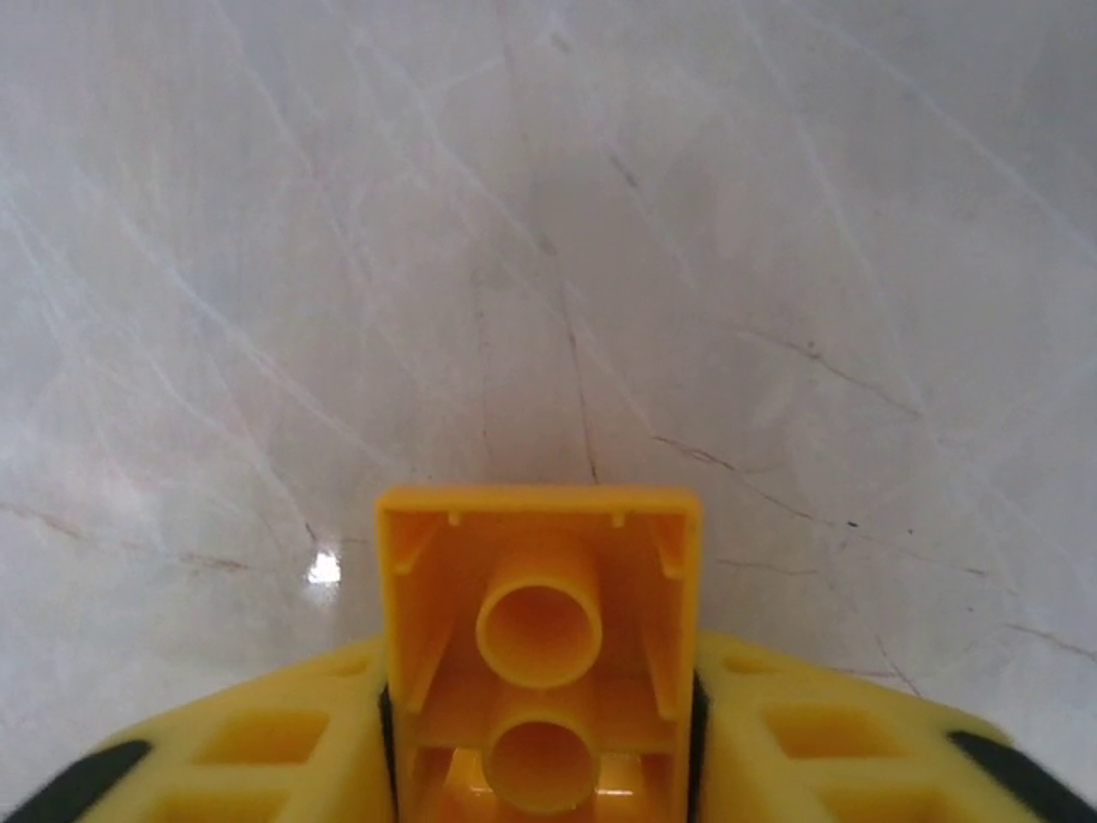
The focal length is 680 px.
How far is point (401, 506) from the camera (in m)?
0.07
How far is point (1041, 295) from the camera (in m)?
0.08
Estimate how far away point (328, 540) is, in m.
0.09
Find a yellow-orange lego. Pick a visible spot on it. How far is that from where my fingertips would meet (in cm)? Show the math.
Where the fingertips would meet: at (544, 668), depth: about 9.3 cm
Yellow-orange lego: at (542, 604), depth: about 7.2 cm
Forward = object depth - fingertip depth = 7.2 - 9.3 = -2.1 cm
Right of the fingertips: about 0.0 cm
Down from the fingertips: about -1.5 cm
Distance = sqrt(forward^2 + right^2 + down^2) = sqrt((-2.1)^2 + 0.0^2 + (-1.5)^2) = 2.6 cm
